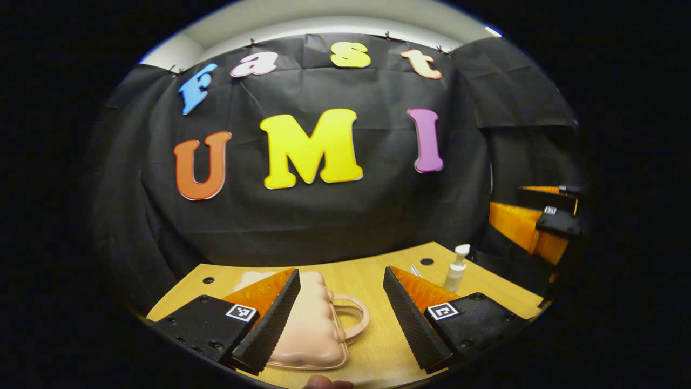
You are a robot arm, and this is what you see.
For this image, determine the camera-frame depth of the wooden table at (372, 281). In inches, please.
~18.0 in

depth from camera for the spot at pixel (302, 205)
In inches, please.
~24.1 in

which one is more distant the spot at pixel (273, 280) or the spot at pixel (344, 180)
The spot at pixel (344, 180)

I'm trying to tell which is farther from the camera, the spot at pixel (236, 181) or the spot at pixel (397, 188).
The spot at pixel (397, 188)

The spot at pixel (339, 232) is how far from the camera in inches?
~25.9 in

